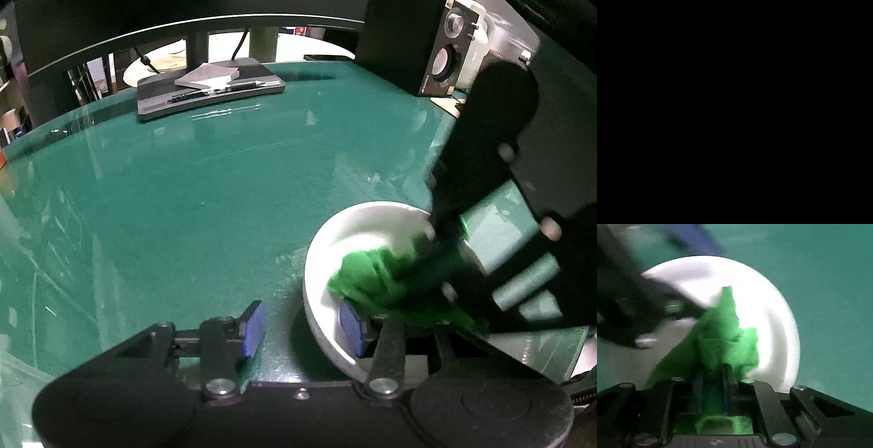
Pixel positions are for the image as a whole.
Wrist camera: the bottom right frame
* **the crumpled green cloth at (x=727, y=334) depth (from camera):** 14.8cm.
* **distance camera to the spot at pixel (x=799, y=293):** 21.2cm.
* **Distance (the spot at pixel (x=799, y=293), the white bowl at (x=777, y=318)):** 7.0cm.
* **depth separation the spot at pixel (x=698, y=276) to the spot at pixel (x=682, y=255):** 4.6cm.
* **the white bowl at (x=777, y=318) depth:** 15.5cm.
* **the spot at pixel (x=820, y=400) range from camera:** 8.3cm.
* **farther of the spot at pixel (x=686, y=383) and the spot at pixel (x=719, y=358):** The spot at pixel (x=719, y=358).
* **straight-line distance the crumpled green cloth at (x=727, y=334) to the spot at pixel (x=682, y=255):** 8.9cm.
